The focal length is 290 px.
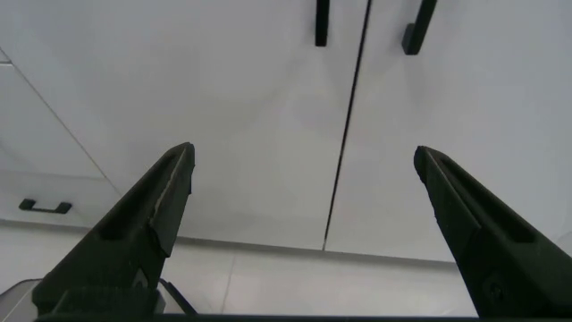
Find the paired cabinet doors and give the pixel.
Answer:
(223, 133)

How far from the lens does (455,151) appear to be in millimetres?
371
